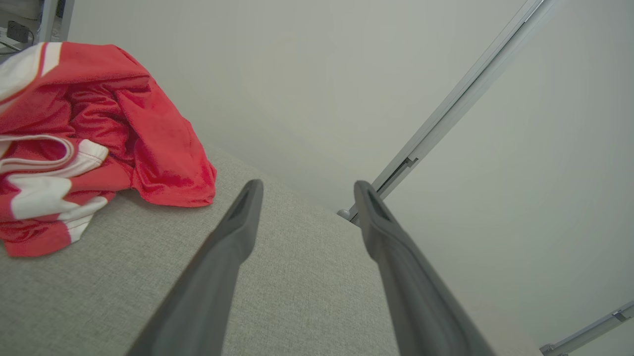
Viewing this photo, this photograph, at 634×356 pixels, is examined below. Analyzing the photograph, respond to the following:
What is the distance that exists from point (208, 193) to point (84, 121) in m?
0.133

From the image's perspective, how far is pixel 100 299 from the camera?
0.556 ft

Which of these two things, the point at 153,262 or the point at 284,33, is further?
the point at 284,33

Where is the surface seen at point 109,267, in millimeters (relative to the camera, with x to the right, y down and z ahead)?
(-165, 74, 188)

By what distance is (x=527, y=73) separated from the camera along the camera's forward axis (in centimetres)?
57.8

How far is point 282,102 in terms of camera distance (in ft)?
2.160

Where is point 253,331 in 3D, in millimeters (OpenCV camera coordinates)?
(-54, 139, 211)

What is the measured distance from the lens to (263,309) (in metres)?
0.231

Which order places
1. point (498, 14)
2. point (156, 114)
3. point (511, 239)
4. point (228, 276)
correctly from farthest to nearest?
point (511, 239) → point (498, 14) → point (156, 114) → point (228, 276)

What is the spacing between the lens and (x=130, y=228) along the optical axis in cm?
22.0

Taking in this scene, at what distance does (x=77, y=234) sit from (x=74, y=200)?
31 mm

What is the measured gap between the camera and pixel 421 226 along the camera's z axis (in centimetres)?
78.5

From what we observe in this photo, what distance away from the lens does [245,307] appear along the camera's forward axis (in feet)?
0.734

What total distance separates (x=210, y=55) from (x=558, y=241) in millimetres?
1204

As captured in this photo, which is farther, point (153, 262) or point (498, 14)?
point (498, 14)

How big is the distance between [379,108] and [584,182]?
0.652 metres

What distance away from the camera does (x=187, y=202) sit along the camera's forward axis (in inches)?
10.35

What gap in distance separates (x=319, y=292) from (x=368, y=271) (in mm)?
117

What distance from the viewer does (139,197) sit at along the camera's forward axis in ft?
0.821

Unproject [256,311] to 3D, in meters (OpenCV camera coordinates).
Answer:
(-0.055, 0.129, 0.226)

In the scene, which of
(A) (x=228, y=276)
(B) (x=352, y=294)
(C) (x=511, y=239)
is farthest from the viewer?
(C) (x=511, y=239)

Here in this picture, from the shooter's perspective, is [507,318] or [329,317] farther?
[507,318]

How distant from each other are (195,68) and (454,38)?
66.0cm
